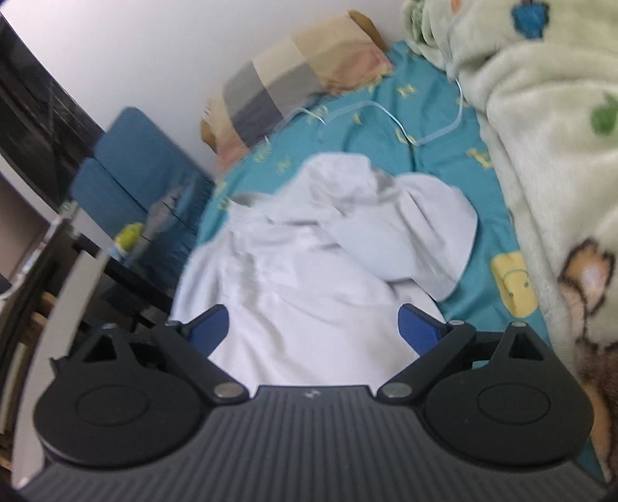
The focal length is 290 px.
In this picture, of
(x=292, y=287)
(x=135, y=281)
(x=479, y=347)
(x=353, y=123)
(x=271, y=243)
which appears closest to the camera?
(x=479, y=347)

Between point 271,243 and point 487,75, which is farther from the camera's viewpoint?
point 271,243

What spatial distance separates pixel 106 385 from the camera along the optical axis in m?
0.05

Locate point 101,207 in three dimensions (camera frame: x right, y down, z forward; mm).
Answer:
(-1172, -180, 1271)

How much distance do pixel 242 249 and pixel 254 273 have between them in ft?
0.20

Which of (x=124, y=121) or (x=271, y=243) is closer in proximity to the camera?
(x=271, y=243)

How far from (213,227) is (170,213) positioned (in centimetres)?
46.4

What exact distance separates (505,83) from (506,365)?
0.827ft

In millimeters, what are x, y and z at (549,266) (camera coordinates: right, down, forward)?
(174, 20, 159)

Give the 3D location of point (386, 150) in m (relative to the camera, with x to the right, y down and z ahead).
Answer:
(0.129, -0.159, 0.483)

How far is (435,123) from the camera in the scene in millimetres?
442

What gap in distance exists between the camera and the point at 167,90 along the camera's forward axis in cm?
107.1

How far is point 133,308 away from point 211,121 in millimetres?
984

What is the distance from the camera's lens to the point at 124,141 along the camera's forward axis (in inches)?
45.02

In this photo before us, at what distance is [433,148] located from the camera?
41.4 cm

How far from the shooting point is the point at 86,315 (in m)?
1.16

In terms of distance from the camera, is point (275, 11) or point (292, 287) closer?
point (292, 287)

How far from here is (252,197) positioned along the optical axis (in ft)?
2.03

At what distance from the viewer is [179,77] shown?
1039 mm

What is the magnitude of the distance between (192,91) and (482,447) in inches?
54.97

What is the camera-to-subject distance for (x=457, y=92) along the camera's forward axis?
45.2 cm

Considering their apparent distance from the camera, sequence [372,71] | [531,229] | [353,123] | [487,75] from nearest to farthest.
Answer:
[531,229] < [487,75] < [353,123] < [372,71]

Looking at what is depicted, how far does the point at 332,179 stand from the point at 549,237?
12.20 inches
